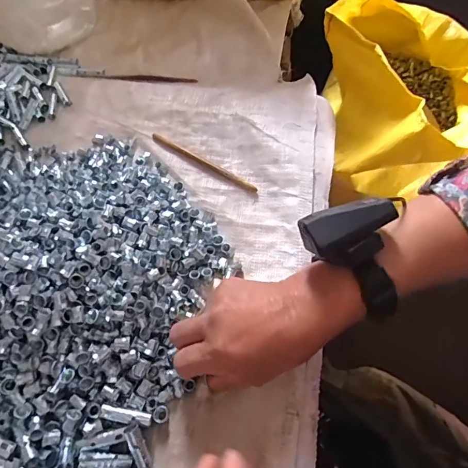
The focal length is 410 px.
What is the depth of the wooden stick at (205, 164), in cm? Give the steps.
Edges: (152, 136), (258, 192)
Physical span ≈ 13.9 cm
Span in the image = sqrt((258 - 152)^2 + (192 - 136)^2) = 120 px
Depth = focal length * physical span / span in the image = 410 * 13.9 / 120 = 47.5 cm
